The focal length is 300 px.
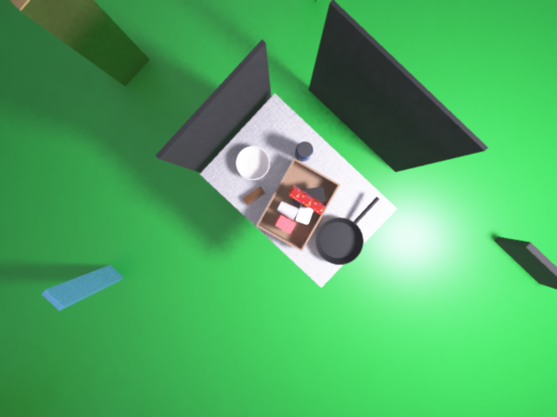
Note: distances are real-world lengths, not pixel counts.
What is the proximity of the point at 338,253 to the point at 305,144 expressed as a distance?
1.891 feet

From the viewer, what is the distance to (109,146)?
2.205 metres

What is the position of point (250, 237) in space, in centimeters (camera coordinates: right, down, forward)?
(-21.0, 21.6, 221.4)

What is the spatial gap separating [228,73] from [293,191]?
4.240ft

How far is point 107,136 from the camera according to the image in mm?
2203

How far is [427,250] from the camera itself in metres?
2.203

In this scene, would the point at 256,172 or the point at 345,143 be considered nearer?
the point at 256,172

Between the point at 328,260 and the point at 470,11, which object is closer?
the point at 328,260

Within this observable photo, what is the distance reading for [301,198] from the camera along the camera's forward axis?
1.382 metres

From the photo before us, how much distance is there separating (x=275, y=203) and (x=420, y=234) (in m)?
1.276

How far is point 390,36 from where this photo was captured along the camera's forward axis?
7.083ft

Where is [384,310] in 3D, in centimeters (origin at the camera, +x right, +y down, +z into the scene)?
(78.6, 76.0, 222.0)

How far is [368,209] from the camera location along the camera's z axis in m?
1.466

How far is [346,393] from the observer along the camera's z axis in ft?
7.355

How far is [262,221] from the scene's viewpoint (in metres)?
1.532

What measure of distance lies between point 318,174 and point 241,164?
1.289ft

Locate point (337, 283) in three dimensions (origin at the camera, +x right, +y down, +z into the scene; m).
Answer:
(0.436, 0.559, 2.218)

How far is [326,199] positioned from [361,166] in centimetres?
80.1

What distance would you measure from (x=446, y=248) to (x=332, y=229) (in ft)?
3.894

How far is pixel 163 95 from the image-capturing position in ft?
7.183
